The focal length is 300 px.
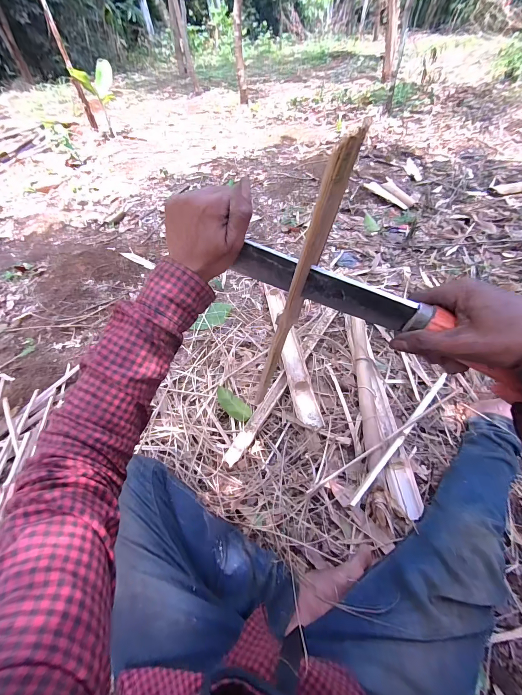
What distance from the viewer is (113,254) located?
1282mm

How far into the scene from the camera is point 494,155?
2.05m

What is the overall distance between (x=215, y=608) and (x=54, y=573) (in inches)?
13.87

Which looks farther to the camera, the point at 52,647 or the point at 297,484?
the point at 297,484

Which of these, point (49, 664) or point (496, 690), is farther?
point (496, 690)

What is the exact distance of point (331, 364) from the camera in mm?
854

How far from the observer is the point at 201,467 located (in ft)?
2.19

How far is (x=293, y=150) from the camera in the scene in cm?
219.7

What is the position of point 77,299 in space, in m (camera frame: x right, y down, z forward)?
(-0.710, -0.187, 1.100)

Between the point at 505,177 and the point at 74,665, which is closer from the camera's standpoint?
the point at 74,665

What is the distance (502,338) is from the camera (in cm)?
22.3

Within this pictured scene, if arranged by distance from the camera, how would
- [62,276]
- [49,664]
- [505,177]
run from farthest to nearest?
[505,177]
[62,276]
[49,664]

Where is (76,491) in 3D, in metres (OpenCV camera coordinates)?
(-0.150, 0.116, 0.238)

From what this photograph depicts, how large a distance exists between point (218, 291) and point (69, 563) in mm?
979

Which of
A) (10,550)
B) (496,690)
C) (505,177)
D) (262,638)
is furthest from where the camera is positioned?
(505,177)

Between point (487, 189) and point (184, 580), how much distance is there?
2131 mm

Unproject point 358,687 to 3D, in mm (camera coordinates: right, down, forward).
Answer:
(113, 397, 370)

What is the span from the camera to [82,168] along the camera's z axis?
7.109ft

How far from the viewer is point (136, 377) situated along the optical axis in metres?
0.28

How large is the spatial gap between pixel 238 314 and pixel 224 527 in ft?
2.04

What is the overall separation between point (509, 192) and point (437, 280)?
3.281 feet

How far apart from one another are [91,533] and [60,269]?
1.37 m

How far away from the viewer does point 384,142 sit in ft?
7.17
